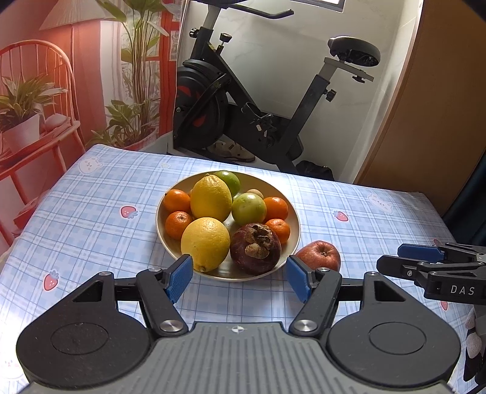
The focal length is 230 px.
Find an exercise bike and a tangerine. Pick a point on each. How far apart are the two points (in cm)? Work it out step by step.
Exercise bike: at (205, 115), depth ≈ 107.7 cm
Tangerine: at (178, 220), depth ≈ 26.7 cm
Offset in the image plane ≈ 47.7 cm
Depth offset = 107.7 - 26.7 = 81.0 cm
Straight-line distance = √(offset in the image plane² + depth offset²) = √(47.7² + 81.0²) = 94.0 cm
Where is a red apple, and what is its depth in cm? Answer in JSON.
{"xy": [319, 253], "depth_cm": 23.7}
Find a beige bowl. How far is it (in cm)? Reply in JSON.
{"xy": [228, 272], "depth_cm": 25.1}
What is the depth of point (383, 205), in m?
0.413
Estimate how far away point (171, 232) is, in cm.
26.3
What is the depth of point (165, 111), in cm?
97.6
